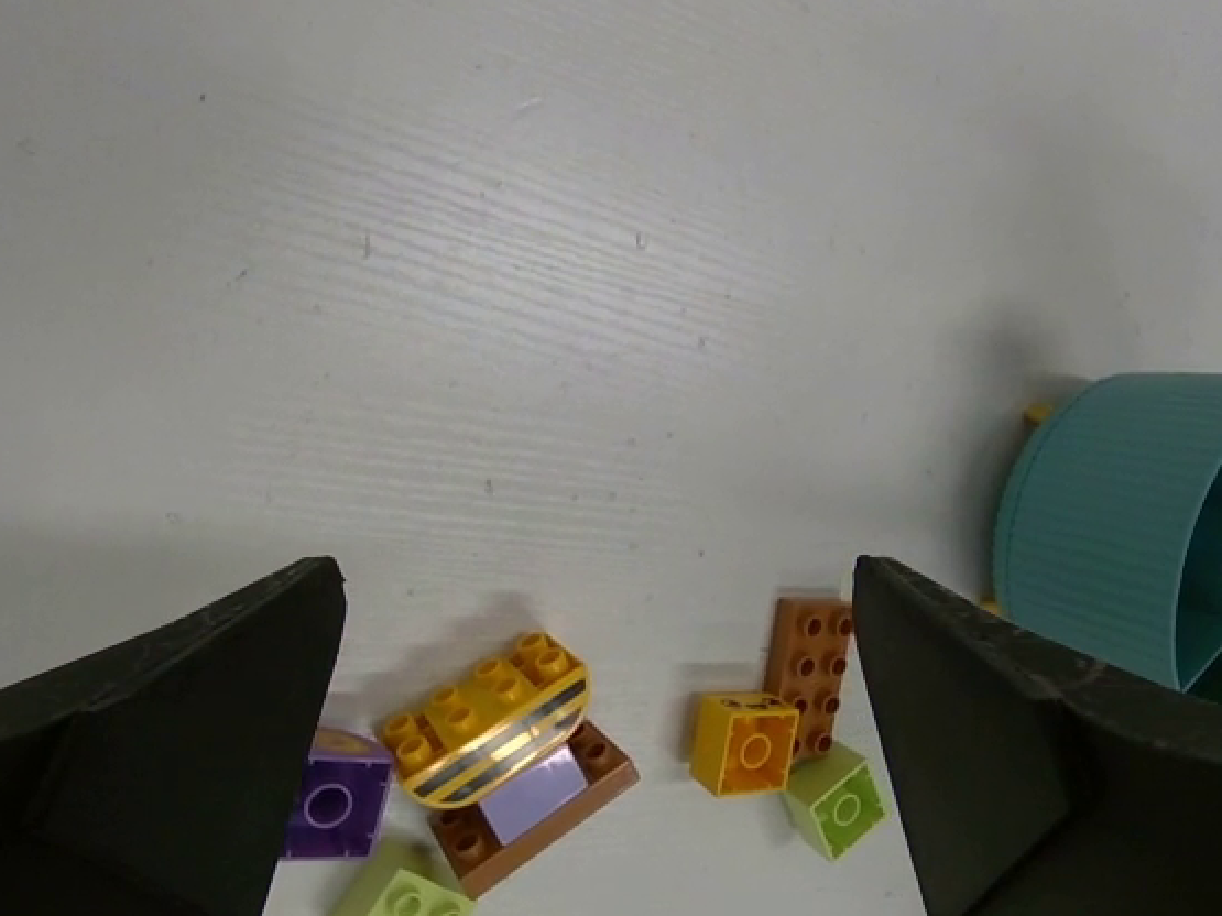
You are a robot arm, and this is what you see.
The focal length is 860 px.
Which has the larger distance to the camera, the yellow lego seen at (483, 727) or the brown brick seen at (806, 666)? Tell me briefly.
Answer: The brown brick.
What does the yellow lego seen at (483, 727) measure lengthwise? Use centimeters. Tell me briefly.
Answer: close to 6.2 cm
